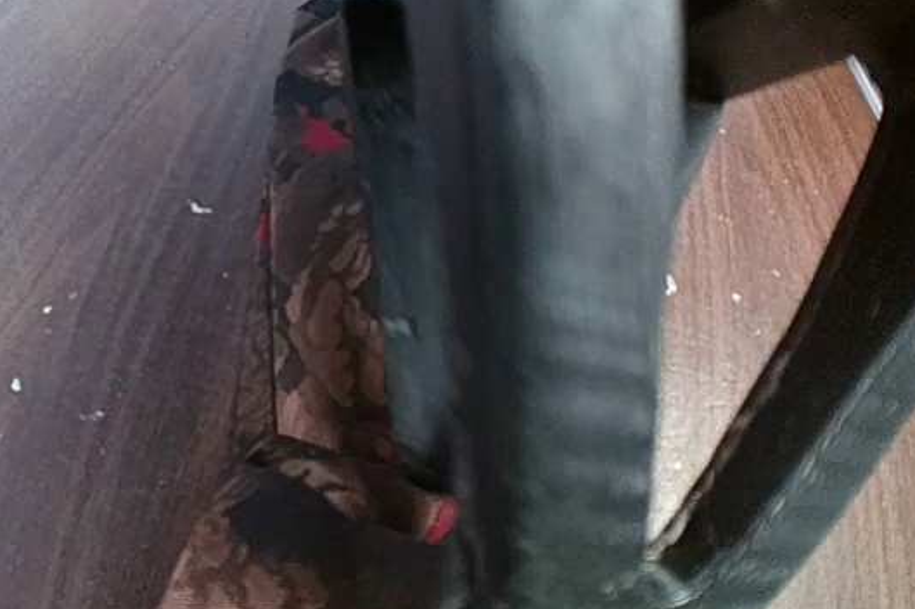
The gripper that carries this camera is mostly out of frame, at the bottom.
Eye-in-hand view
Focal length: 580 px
### Looking at the image, does the brown fabric at (286, 523) sit to the right of the end effector?
No

### How far forward is the brown fabric at (286, 523), measured from the fingertips along where the gripper points?
0.01 metres

